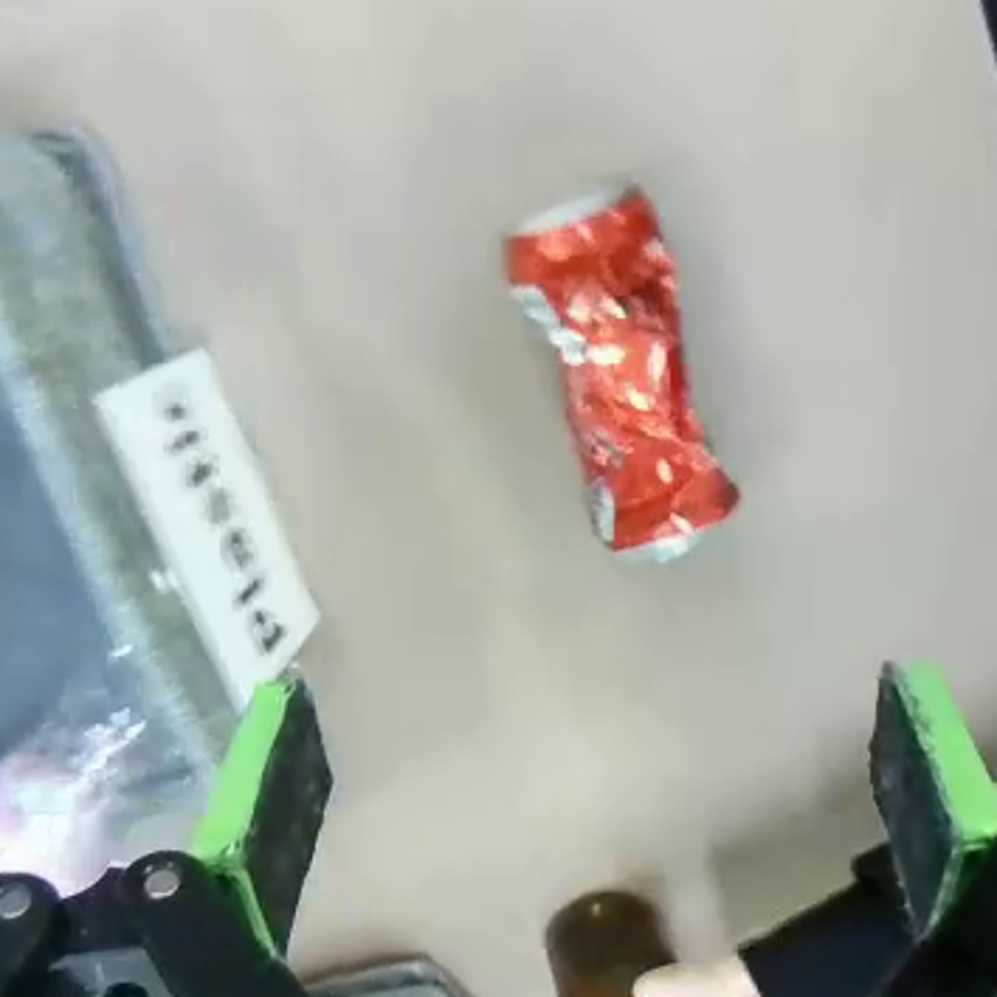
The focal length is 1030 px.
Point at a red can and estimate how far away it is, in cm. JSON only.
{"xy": [623, 370], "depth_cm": 33.9}
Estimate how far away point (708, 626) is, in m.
0.406
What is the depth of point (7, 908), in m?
0.085
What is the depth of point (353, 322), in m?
0.360
